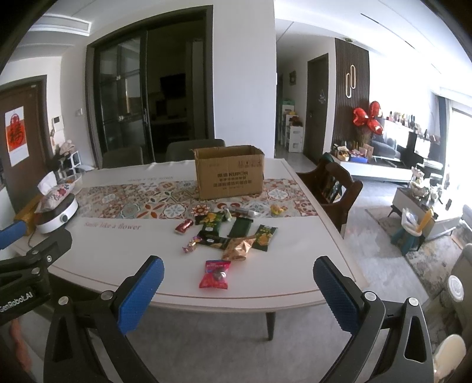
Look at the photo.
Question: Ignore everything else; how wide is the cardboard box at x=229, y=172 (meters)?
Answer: about 0.229 m

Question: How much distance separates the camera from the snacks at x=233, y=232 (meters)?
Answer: about 0.472 m

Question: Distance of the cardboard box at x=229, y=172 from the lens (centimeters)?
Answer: about 59.2 cm

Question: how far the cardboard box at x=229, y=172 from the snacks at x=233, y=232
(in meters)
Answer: about 0.215 m

